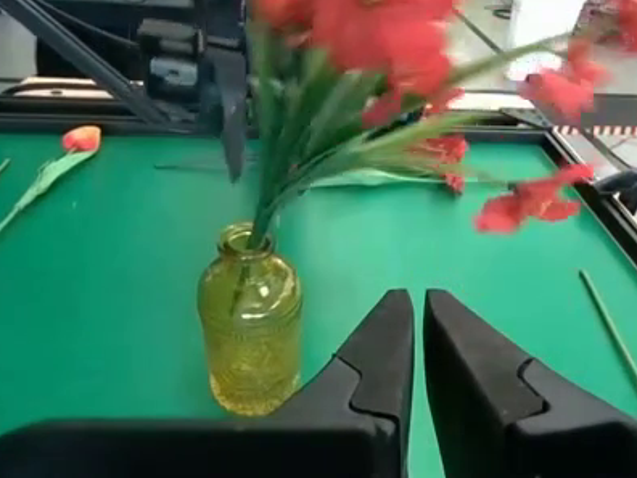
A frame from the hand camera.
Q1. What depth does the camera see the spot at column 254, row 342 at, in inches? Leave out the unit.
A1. 12.0

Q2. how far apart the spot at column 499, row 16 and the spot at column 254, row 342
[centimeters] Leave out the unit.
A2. 482.9

